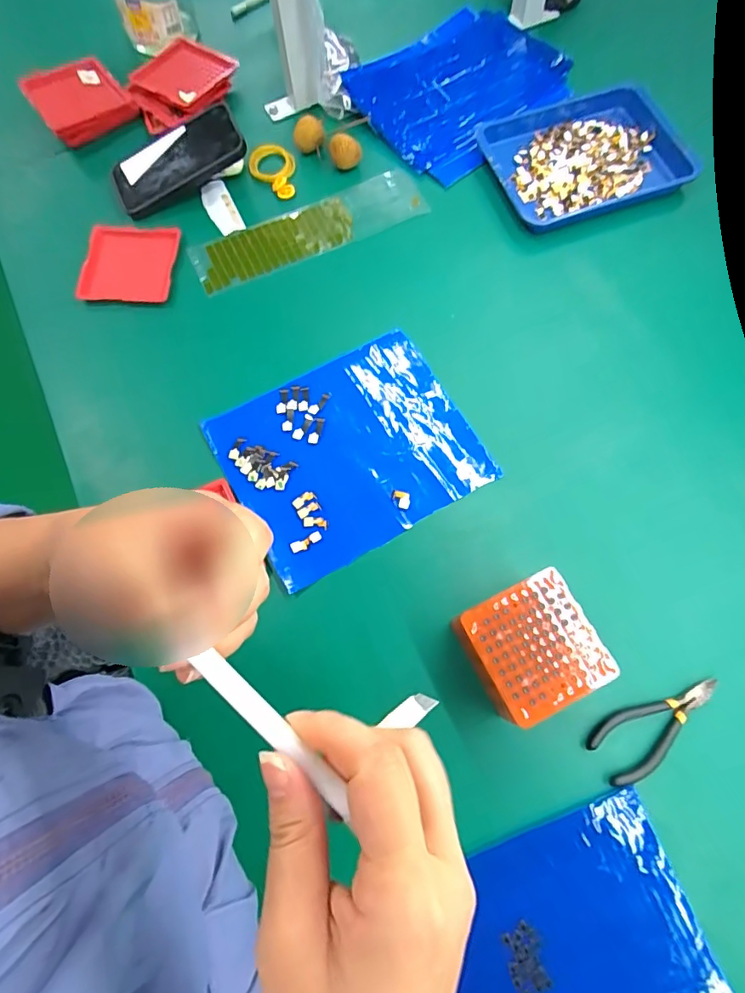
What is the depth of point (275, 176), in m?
0.609
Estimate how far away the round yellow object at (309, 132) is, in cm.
61.3
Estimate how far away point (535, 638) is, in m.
0.377
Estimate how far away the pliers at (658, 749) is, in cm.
41.3
